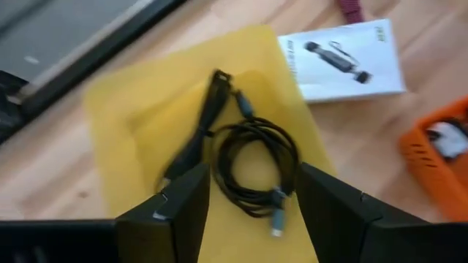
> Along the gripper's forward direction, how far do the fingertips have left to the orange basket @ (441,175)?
3 inches
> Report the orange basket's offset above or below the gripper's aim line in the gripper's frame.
Down: 2 inches
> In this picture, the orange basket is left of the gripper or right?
Right
